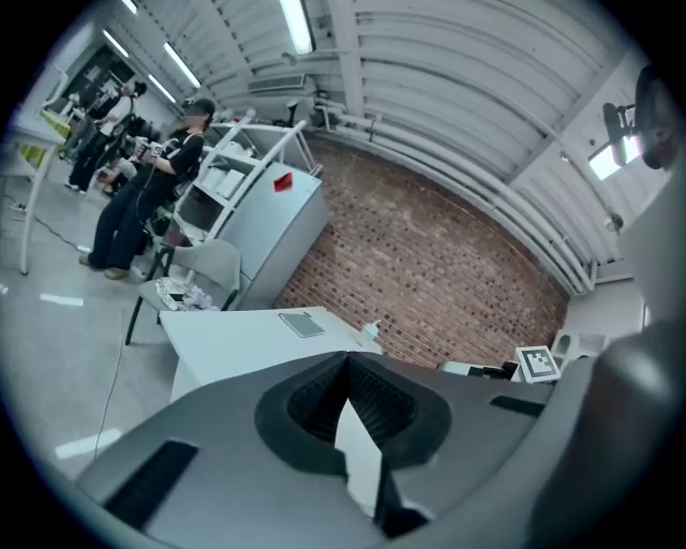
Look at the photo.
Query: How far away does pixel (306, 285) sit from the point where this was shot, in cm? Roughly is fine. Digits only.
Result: 160
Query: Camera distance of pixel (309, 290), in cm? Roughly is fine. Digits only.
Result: 159
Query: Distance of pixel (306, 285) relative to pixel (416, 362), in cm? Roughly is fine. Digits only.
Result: 133
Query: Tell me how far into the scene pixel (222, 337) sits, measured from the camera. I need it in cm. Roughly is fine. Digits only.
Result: 32
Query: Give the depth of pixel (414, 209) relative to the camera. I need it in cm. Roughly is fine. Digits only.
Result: 160
